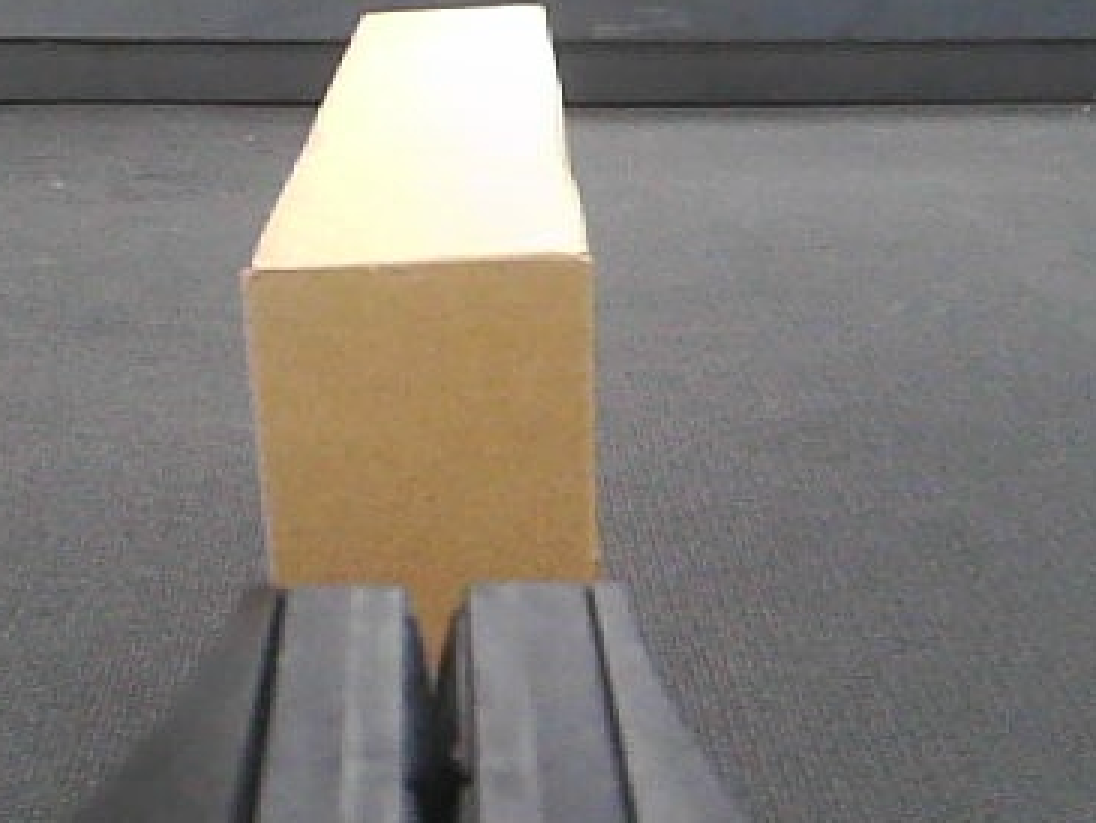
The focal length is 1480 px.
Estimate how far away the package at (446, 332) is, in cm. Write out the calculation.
True size: about 5.4 cm
Edge pixels: (248, 342), (593, 325)
Apparent size = sqrt((593 - 248)^2 + (342 - 325)^2) = 345 px
Depth = focal length * true size / apparent size = 1480 * 5.4 / 345 = 23.2 cm
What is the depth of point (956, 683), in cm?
36.9
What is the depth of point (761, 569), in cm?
42.0
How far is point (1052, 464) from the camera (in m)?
0.482
